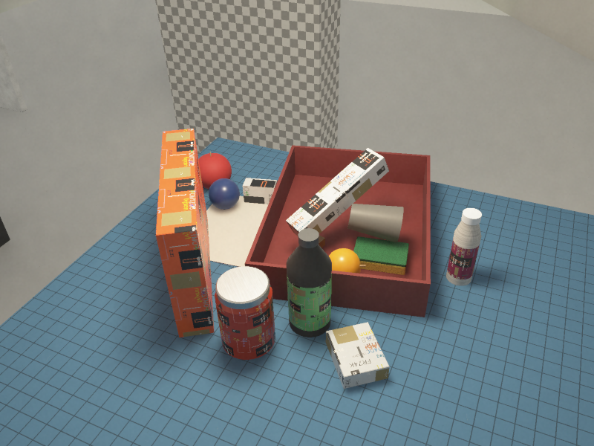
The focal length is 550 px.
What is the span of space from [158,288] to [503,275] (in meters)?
0.612

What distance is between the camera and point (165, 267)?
783 mm

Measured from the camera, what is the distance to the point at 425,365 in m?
0.821

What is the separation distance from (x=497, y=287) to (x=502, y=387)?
0.212m

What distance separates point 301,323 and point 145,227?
0.433m

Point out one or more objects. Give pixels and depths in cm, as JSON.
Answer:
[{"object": "sponge", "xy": [382, 255], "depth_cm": 97.7}, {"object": "box", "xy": [184, 234], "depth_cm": 75.4}, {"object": "jar", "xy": [245, 312], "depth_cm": 77.1}]

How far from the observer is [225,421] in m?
0.754

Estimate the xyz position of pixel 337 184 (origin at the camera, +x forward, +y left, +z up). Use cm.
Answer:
(99.5, -7.4, 7.0)

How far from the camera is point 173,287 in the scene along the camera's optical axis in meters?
0.808

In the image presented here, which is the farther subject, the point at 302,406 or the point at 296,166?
the point at 296,166

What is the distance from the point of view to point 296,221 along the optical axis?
97.9cm

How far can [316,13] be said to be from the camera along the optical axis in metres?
2.190

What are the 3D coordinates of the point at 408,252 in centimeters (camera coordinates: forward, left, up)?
(99.5, -20.2, -5.3)

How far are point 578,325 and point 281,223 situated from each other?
55.9 cm

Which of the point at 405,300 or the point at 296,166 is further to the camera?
the point at 296,166

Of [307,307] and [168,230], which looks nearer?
[168,230]

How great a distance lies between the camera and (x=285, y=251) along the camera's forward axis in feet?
3.395

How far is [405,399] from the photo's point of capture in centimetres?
77.5
